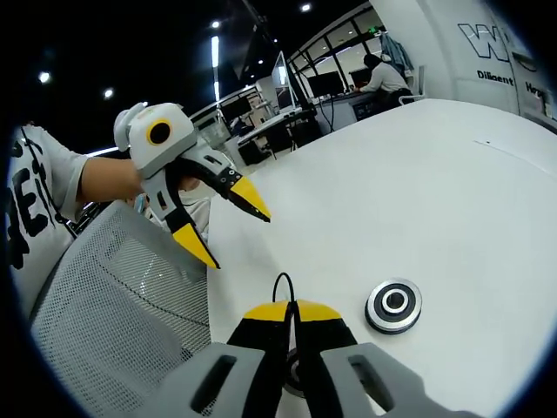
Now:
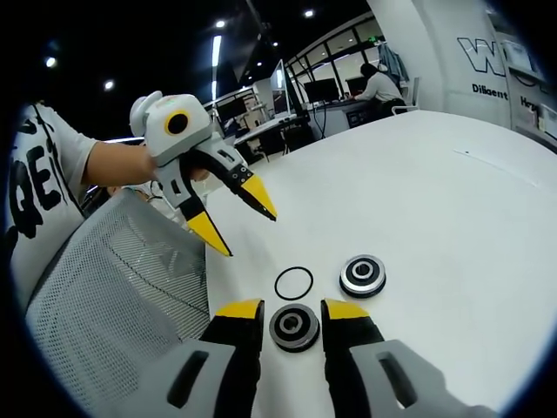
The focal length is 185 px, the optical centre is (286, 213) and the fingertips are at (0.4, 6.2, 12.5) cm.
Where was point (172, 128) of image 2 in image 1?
[155, 138]
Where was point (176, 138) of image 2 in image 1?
[160, 148]
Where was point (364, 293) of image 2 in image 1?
[396, 330]
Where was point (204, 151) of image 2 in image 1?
[190, 159]
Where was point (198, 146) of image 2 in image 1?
[184, 154]
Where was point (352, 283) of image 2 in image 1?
[382, 318]
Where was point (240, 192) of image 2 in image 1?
[230, 196]
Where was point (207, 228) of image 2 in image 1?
[193, 240]
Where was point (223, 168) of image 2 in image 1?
[210, 173]
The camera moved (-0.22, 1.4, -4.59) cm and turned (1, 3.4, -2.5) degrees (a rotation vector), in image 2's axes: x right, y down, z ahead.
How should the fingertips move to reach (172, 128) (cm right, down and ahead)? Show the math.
Same point in image 1: (155, 138)
Lens distortion: too large to triangulate
Depth by eye ≈ 14.3 cm
Right of the camera ≈ -11.3 cm
Down from the camera ≈ -8.5 cm
Offset = (right, down, depth) - fingertips = (-11.3, -8.5, 14.3) - (0.4, 6.2, 12.5) = (-11.7, -14.7, 1.8) cm
Between the fingers? no
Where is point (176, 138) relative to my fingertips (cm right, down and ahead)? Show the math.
Same point in image 1: (160, 148)
Lens distortion: too large to triangulate
Depth by eye ≈ 15.3 cm
Right of the camera ≈ -11.4 cm
Down from the camera ≈ -7.8 cm
Offset = (right, down, depth) - fingertips = (-11.4, -7.8, 15.3) - (0.4, 6.2, 12.5) = (-11.8, -14.0, 2.8) cm
Between the fingers? no
